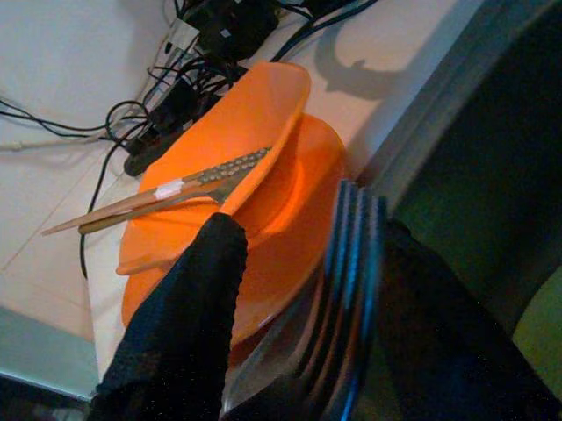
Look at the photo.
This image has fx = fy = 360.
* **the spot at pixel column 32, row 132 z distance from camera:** 24.8in.
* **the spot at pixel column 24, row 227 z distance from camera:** 26.6in.
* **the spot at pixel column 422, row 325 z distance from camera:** 2.7in.
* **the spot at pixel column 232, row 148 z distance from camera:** 12.5in.
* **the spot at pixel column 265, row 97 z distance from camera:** 11.3in.
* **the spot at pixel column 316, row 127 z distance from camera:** 10.8in.
